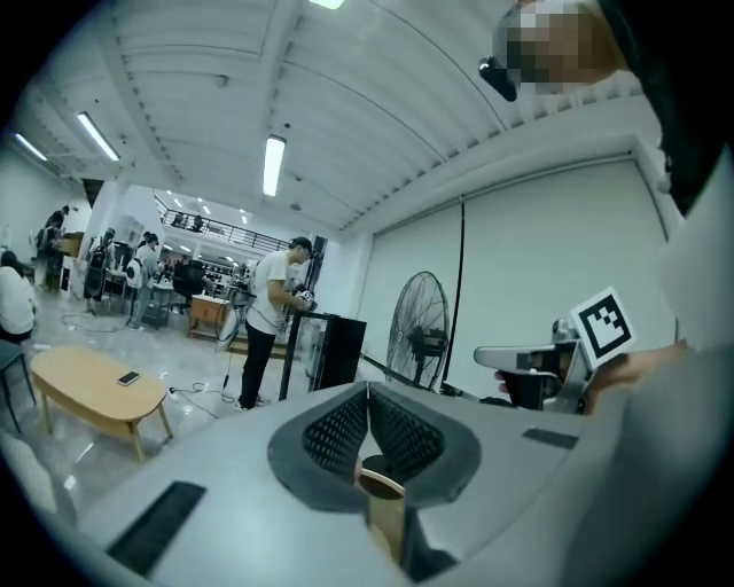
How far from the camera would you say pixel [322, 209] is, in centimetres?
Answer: Approximately 330.2 centimetres
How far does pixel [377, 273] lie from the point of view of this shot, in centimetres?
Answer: Approximately 296.2 centimetres
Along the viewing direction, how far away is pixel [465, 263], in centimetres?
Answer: Approximately 163.7 centimetres
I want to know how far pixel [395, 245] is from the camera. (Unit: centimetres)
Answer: Approximately 269.0 centimetres
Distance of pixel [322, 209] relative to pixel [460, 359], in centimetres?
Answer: Approximately 349.0 centimetres
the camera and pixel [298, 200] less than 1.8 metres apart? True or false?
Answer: False
